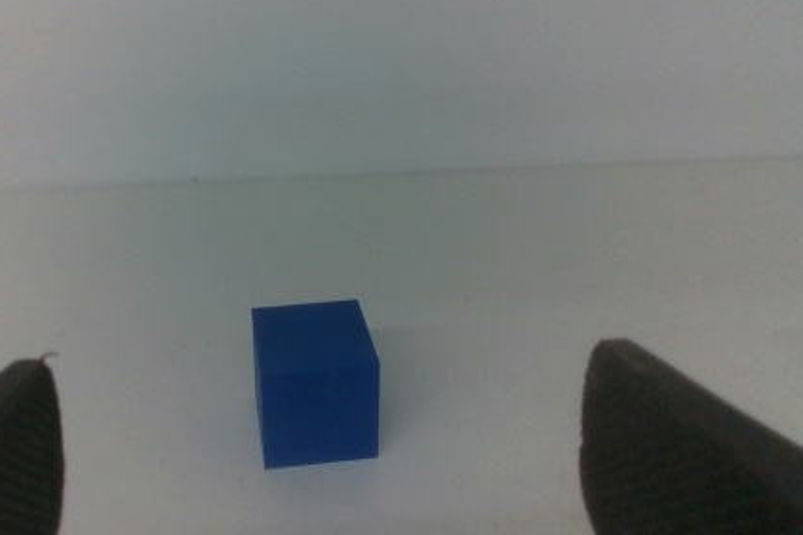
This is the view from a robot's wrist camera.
> The blue cube within 50 centimeters of the fingers' ends?
A. Yes
B. No
A
